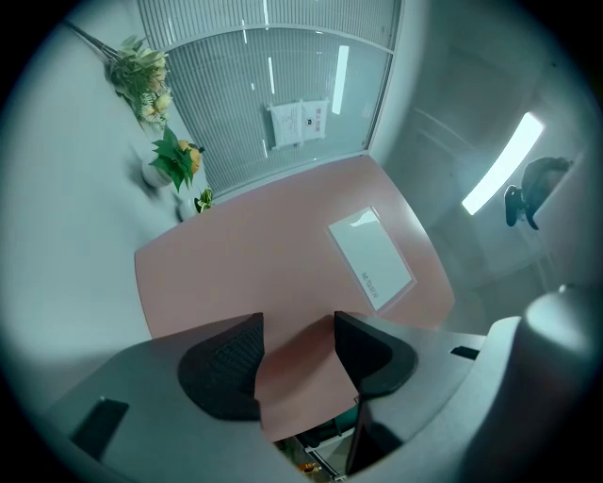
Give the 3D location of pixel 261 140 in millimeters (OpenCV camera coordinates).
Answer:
(-289, -778, 907)

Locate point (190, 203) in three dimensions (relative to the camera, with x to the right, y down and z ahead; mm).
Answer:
(-214, -80, 233)

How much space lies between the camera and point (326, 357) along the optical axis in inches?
3.34

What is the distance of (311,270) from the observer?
0.325 ft

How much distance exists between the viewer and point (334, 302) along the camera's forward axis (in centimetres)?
9.5

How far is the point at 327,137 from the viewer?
3.664ft

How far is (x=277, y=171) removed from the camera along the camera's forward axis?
47.73 inches

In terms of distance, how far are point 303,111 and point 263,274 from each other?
4.077 feet

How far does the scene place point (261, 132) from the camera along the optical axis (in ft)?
2.811

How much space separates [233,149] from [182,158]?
944 millimetres

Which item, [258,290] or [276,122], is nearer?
[258,290]

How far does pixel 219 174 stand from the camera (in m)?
0.969

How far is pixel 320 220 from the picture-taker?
0.106m

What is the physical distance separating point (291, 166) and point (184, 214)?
1.219 meters

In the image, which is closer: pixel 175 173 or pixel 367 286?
pixel 367 286

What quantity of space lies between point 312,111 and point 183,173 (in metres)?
1.162

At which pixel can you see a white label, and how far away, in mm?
(370,257), 103 mm

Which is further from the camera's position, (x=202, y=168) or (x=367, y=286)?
(x=202, y=168)
